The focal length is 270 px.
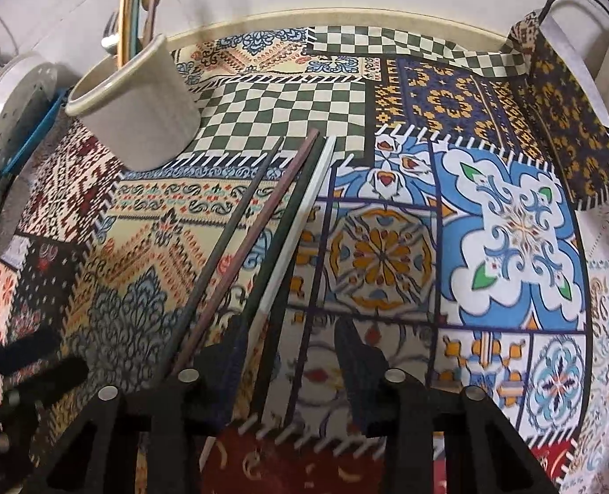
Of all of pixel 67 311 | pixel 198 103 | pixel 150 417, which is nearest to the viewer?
pixel 150 417

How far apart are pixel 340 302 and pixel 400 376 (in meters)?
0.064

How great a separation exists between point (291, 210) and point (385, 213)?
0.179 ft

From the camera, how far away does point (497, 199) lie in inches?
5.73

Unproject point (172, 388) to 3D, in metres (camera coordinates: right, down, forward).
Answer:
(-0.038, 0.041, 0.064)

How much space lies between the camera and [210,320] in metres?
0.140

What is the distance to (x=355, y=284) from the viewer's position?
13.9cm

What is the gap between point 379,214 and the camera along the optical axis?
0.151 metres

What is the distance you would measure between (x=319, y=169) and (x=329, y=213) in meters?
0.032

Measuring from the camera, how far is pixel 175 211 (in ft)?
0.561

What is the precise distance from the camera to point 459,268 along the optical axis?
0.134 m

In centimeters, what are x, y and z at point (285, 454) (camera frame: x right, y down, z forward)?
(-0.8, 10.3, 10.7)

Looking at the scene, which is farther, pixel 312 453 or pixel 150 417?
pixel 312 453

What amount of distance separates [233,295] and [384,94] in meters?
0.193

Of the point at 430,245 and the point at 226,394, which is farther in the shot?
the point at 430,245

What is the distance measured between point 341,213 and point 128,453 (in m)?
0.149

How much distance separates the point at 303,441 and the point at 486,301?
0.121 metres

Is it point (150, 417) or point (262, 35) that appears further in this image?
point (262, 35)

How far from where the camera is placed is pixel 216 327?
0.138 metres

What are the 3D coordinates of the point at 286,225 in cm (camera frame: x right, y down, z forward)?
(-1.0, -1.2, 15.6)

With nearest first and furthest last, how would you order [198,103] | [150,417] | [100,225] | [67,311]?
[150,417] → [67,311] → [100,225] → [198,103]

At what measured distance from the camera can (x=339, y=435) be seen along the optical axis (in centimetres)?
10.9

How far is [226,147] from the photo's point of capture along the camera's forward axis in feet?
0.619
